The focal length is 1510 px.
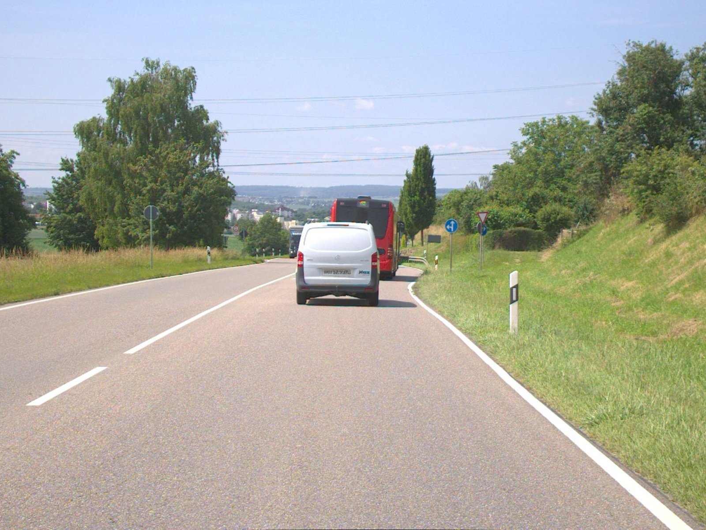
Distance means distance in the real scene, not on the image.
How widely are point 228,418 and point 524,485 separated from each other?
3752 millimetres

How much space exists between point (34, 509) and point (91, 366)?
8.64 meters

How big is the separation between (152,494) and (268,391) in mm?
5959

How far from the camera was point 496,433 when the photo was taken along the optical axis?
11.7 meters

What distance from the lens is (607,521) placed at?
26.7ft

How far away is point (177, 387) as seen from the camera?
48.8 ft

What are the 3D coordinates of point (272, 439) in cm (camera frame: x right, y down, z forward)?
(-59, 128, 1115)

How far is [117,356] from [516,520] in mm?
10893

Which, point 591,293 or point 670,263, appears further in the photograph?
point 591,293

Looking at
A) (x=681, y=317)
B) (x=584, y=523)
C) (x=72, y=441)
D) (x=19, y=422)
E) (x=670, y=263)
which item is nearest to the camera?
(x=584, y=523)

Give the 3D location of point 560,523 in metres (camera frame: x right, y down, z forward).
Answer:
(1.11, 1.37, 8.07)

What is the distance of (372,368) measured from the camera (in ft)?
57.3

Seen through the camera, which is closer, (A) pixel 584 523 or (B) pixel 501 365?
(A) pixel 584 523

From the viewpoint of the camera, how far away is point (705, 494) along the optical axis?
28.1 feet

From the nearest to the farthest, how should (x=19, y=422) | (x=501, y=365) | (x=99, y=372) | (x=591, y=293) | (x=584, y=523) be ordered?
(x=584, y=523), (x=19, y=422), (x=99, y=372), (x=501, y=365), (x=591, y=293)

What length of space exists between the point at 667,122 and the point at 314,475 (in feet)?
237

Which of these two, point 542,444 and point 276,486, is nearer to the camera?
point 276,486

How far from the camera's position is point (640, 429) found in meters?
11.1

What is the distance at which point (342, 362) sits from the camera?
18188 millimetres

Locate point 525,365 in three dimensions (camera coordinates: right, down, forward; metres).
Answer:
(1.97, 1.13, 17.27)

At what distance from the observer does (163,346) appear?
20106mm

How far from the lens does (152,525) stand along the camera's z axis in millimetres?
7834

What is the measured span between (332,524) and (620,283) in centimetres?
3022
